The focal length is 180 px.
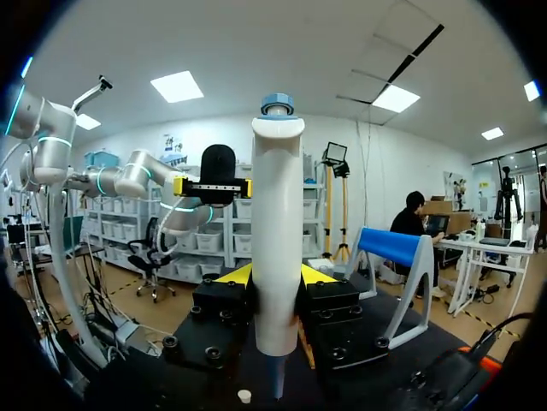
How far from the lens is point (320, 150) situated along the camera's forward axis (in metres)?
2.70

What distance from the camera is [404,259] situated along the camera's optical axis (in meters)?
0.31

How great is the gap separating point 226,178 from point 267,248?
0.27 metres

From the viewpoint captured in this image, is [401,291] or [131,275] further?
[131,275]

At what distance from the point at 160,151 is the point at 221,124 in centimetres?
121.3

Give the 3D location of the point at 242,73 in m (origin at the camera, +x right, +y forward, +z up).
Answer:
(-0.418, 1.749, 1.516)

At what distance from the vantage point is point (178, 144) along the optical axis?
2.63 meters

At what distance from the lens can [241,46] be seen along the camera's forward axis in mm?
1300

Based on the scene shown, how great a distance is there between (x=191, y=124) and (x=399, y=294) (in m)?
4.03

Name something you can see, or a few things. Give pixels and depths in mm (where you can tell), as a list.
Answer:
- pipette [278, 240]: 78 mm
- stopper [244, 395]

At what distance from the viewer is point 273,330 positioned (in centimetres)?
7.9

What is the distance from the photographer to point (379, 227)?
2652mm

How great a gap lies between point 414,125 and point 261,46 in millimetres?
3046

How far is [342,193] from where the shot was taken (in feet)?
8.60

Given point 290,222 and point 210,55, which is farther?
point 210,55

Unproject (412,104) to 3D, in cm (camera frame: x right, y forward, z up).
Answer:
(209.1, 190.4, 148.1)

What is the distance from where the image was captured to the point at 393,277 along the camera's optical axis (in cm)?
195.6

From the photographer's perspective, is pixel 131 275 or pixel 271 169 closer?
pixel 271 169
